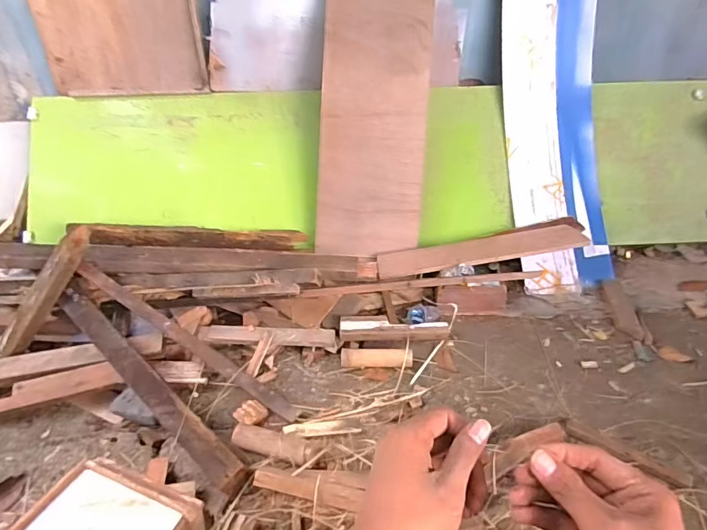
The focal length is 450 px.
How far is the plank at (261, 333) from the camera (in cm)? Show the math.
Edge pixels: (197, 332), (336, 339)
True span ≈ 38.8 cm
Apparent span = √((336 - 197)² + (339 - 332)²) = 139 px
Depth = focal length × true span / apparent span = 450 × 38.8 / 139 = 125.6 cm
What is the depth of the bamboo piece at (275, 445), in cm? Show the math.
Edge pixels: (232, 431), (315, 456)
True span ≈ 18.7 cm
Apparent span = √((315 - 232)² + (456 - 431)²) = 87 px
Depth = focal length × true span / apparent span = 450 × 18.7 / 87 = 96.7 cm
